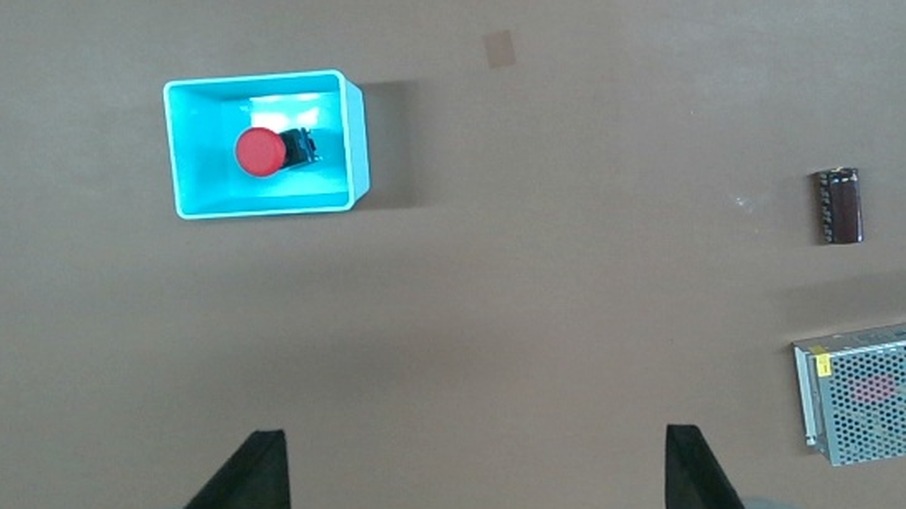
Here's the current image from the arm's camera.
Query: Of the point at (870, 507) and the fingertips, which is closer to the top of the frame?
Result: the fingertips
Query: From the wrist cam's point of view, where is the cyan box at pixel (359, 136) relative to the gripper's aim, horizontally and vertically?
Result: 12.6 cm to the left and 8.3 cm up
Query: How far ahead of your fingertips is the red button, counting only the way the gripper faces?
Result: 33.2 cm
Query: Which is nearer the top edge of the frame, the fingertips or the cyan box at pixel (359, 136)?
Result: the cyan box at pixel (359, 136)
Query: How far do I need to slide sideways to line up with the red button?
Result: 19.0 cm to the left
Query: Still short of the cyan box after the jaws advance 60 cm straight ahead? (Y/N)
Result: N
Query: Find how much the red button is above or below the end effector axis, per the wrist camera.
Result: 7.1 cm up
